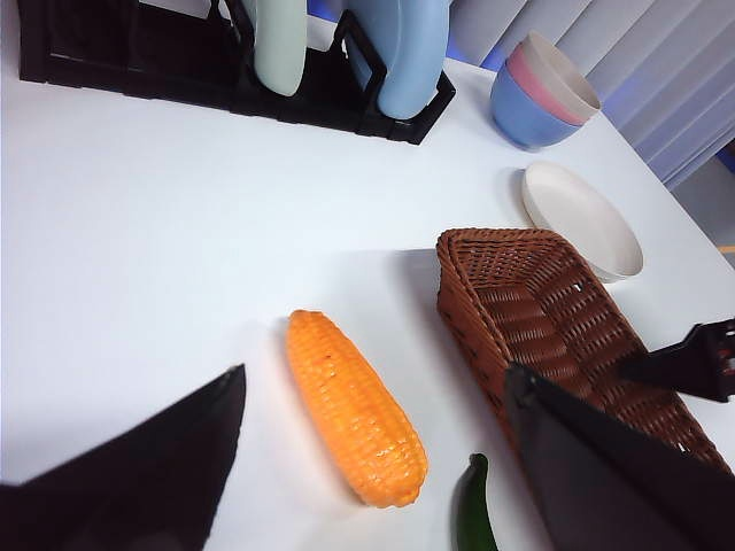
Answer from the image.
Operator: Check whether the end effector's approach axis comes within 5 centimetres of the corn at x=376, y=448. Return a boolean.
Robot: false
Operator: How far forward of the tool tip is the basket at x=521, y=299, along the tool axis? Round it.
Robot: The basket at x=521, y=299 lies ahead of the gripper tips, along the gripper axis, by 38 centimetres.
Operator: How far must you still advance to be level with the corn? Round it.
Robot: The approach-axis offset between the TCP and the corn is 14 centimetres.
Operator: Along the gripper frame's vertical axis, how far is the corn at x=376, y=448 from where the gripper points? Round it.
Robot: The gripper's vertical error to the corn at x=376, y=448, expressed in its own frame, is 12 centimetres down.
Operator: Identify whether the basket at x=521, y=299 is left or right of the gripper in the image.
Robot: The basket at x=521, y=299 lies to the gripper's right.
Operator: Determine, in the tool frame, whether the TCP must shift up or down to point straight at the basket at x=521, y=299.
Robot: For pointing at the basket at x=521, y=299, the required vertical shift in the gripper frame is down.
